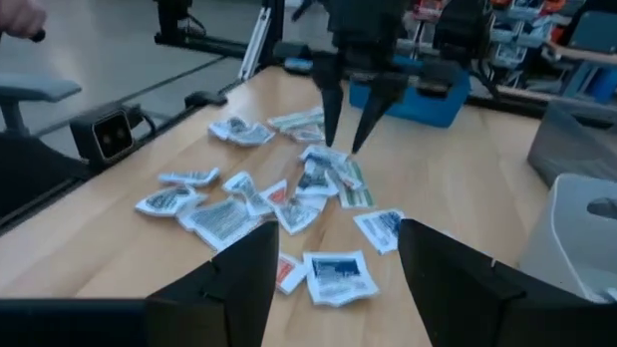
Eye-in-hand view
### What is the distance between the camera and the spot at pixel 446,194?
36 cm

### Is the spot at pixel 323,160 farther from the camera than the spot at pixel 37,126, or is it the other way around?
the spot at pixel 37,126

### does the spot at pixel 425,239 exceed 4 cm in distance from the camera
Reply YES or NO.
YES

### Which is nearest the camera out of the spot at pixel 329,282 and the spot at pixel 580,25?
the spot at pixel 329,282

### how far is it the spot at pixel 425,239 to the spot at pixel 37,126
241 cm

